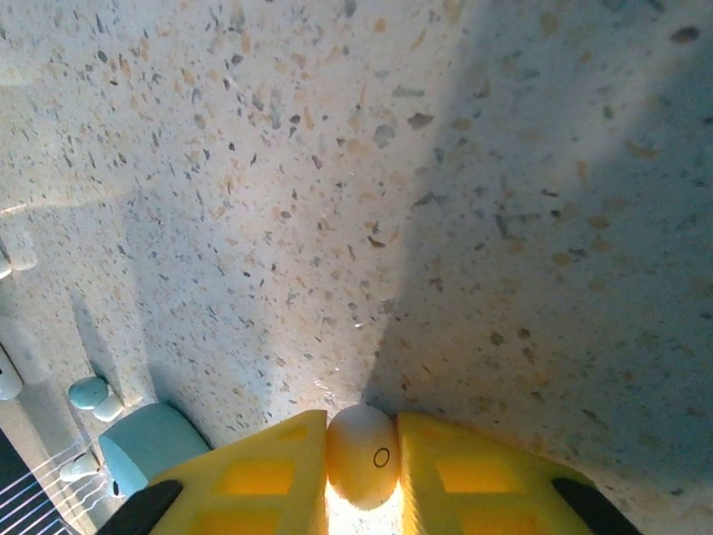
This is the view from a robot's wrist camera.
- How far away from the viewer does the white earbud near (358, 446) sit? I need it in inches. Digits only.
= 3
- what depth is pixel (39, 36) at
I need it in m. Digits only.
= 0.11
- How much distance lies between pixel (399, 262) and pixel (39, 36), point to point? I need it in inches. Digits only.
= 4
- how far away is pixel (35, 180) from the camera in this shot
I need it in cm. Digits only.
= 16
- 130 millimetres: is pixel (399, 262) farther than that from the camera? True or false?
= False
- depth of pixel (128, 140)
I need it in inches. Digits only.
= 4
